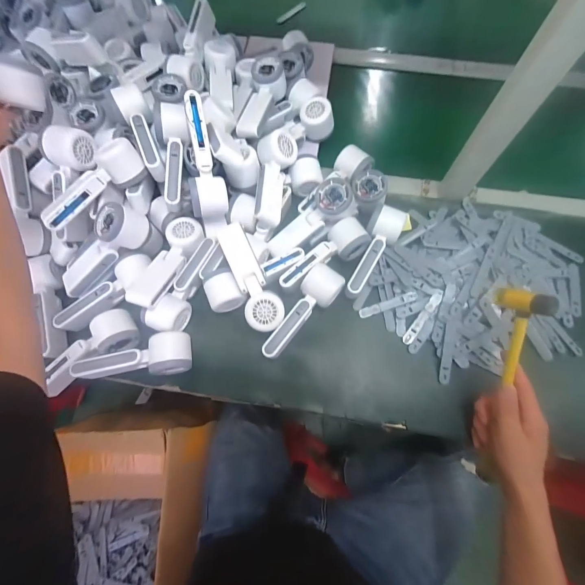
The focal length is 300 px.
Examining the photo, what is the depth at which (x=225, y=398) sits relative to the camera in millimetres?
452

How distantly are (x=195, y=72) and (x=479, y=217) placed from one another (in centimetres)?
57.2

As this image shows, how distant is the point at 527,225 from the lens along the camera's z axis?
0.509 m

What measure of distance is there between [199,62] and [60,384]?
593 mm

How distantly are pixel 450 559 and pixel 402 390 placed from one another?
1.106 feet

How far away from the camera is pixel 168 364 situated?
43.2cm

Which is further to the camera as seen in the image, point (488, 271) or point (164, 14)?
point (164, 14)

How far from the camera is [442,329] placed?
45.5 cm

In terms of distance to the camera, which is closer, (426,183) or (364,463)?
(426,183)

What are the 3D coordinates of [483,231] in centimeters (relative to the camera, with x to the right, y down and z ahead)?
(31.8, -10.2, 49.5)

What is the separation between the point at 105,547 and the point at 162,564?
0.180 metres

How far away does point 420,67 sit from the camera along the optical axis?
28.44 inches

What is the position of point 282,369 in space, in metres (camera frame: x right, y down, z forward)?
(-0.016, 0.121, 0.464)

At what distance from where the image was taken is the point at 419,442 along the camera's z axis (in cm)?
65.9

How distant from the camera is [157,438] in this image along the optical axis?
62.3cm

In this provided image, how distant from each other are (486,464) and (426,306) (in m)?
0.224

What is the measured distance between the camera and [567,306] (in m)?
0.483

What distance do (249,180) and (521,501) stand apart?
0.569 meters

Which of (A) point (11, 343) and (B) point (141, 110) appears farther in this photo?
(B) point (141, 110)

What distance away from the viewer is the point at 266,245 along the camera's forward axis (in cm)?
49.9

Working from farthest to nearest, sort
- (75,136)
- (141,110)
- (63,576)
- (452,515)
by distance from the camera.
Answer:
(452,515)
(141,110)
(75,136)
(63,576)

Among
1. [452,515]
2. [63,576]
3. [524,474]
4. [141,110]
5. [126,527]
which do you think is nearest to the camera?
[63,576]

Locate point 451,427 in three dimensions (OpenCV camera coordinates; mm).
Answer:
(227, 194, 424)
